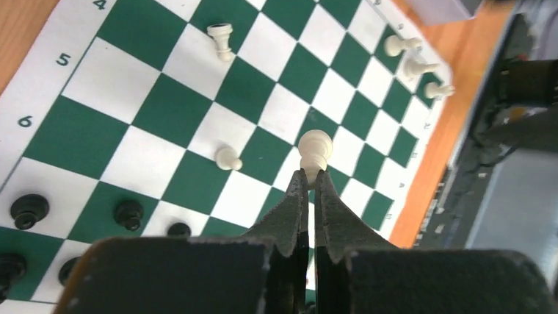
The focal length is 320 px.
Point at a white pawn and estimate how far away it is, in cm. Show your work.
Location: (315, 141)
Endpoints: (301, 158), (327, 158)
Apparent size = 327 - 301 = 26 px
Physical size ~ 1.4 cm
Depth = focal length * physical size / apparent size = 320 * 1.4 / 26 = 17.2 cm
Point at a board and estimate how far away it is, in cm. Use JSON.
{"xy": [125, 104], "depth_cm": 18.9}
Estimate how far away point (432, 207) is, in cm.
39.8
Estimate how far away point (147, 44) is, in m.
0.190
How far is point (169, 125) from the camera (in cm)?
20.5
